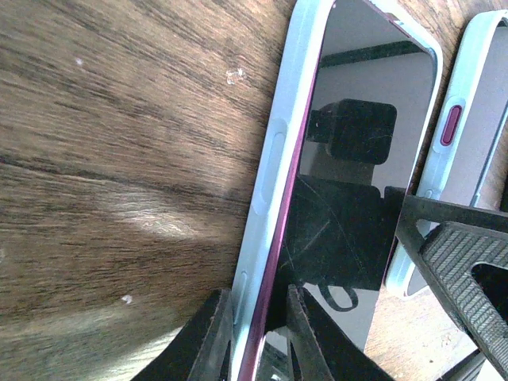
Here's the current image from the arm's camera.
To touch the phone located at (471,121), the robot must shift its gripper eleven centimetres right, four centimetres up and nine centimetres forward.
